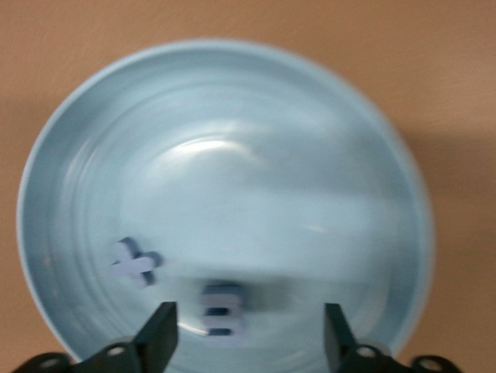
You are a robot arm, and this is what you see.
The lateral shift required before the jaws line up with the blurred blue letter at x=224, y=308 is 1.6 centimeters to the left.
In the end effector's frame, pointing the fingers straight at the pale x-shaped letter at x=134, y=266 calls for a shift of 6.4 centimeters to the left and 2.8 centimeters up.
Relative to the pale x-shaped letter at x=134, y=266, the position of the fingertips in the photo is lower.
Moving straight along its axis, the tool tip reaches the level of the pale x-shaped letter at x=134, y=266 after 1.4 centimeters.
